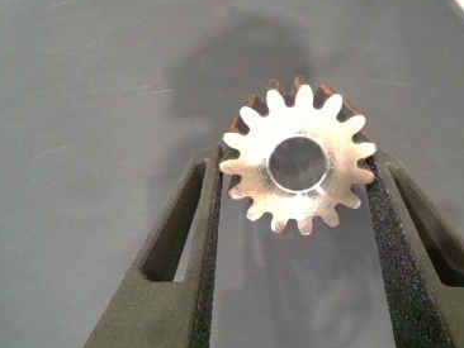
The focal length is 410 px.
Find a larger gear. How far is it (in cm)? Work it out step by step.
Location: (297, 190)
Edge pixels: (269, 212), (330, 95)
Span in pixels = √((330 - 269)² + (212 - 95)²) = 132 px
True span ≈ 3.5 cm
Distance = focal length × true span / span in pixels = 410 × 3.5 / 132 = 10.9 cm
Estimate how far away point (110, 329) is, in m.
0.068
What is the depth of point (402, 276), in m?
0.089
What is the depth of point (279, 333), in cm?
21.0
